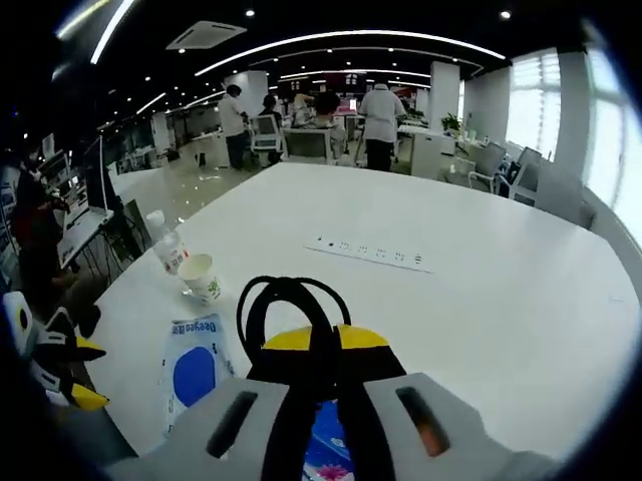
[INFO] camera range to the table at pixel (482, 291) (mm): 340
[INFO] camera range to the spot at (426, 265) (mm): 418
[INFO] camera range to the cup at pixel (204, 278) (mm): 305
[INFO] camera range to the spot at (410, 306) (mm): 338
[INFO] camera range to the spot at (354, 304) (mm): 351
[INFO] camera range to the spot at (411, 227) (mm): 538
